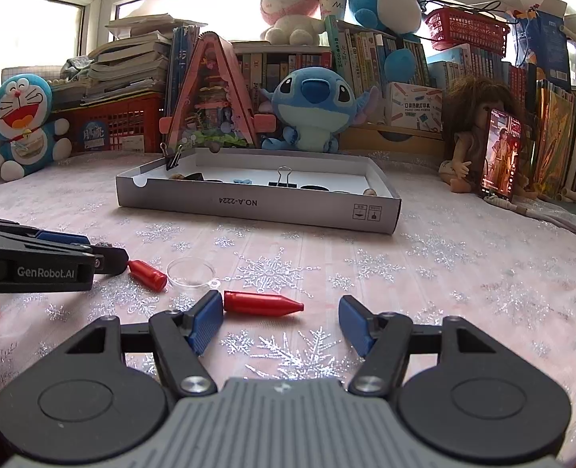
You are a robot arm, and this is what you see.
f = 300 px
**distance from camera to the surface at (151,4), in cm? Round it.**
Approximately 50 cm.

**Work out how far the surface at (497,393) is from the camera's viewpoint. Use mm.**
Depth: 45 mm.

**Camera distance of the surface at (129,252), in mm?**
218 mm from the camera.

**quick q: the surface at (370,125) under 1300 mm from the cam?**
yes

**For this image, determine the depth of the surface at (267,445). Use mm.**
That's 41 mm.

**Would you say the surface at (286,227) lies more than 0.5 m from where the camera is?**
no

